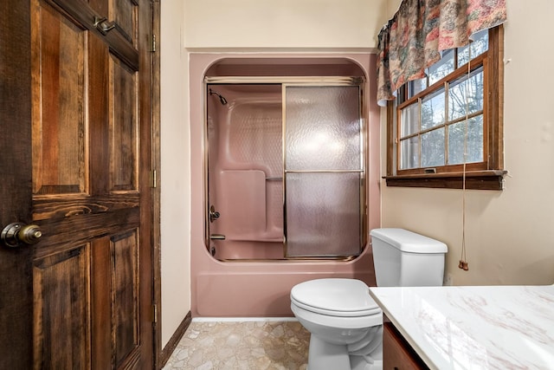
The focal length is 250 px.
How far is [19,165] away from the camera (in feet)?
2.04

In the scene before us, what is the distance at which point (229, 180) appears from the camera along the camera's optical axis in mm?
2742

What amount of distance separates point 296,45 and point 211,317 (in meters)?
2.09

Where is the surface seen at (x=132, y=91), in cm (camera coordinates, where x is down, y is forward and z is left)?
(-43, 114, 67)

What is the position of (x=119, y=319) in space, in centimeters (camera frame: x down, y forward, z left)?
(56, 103, 66)

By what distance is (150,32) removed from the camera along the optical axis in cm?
129

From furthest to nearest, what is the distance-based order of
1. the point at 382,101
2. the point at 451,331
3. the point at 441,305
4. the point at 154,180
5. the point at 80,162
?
the point at 382,101 > the point at 154,180 > the point at 80,162 > the point at 441,305 > the point at 451,331

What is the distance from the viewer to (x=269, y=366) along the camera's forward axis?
141cm

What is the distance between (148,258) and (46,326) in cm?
57

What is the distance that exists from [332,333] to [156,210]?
42.9 inches

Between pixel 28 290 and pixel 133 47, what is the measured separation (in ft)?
3.41

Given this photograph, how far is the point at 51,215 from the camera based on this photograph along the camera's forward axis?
715mm

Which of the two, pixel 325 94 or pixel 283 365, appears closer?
pixel 283 365

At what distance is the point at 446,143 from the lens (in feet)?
4.04

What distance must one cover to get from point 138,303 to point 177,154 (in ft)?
2.97

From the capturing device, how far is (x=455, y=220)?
112 centimetres

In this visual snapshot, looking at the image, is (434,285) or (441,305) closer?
(441,305)

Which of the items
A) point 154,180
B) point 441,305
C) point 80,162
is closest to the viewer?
point 441,305

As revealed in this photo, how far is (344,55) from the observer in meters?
1.86

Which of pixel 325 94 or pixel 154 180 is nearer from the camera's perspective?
pixel 154 180

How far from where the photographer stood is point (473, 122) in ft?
3.49

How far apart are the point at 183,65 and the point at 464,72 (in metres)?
1.70

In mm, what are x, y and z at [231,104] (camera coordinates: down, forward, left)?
(-881, 2703, 497)
